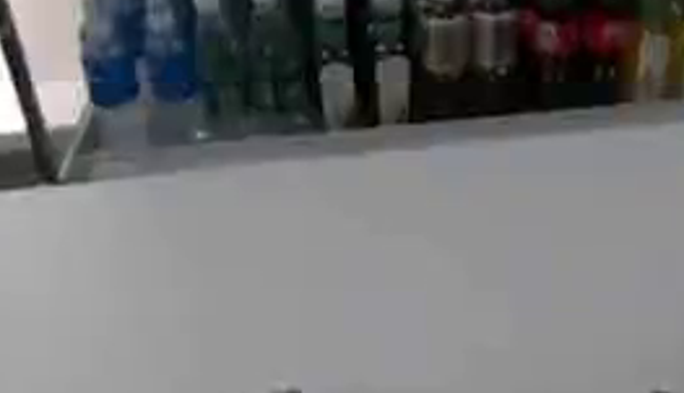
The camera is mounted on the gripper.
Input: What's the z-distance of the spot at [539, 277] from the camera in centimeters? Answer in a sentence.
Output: Its depth is about 27.9 centimeters.
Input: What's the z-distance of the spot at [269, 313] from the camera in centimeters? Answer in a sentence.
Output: Its depth is about 27.7 centimeters.
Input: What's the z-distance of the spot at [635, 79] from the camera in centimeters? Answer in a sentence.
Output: Its depth is about 116.5 centimeters.
